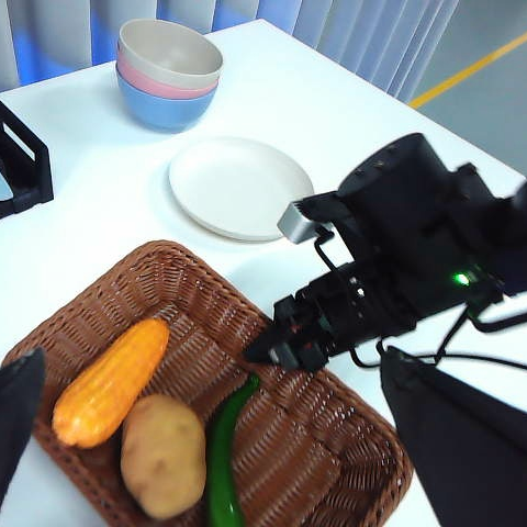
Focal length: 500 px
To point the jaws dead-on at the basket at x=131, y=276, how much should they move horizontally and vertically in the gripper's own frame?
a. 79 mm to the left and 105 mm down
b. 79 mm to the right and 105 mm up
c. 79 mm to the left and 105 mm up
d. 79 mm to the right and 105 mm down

a.

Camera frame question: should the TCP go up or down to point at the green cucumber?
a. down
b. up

a.

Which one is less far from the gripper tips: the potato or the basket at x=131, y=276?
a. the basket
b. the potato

b.

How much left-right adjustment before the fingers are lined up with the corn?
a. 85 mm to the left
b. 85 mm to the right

a.

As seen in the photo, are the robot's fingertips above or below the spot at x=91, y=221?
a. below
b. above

a.

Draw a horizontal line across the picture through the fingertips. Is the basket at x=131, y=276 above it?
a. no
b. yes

b.

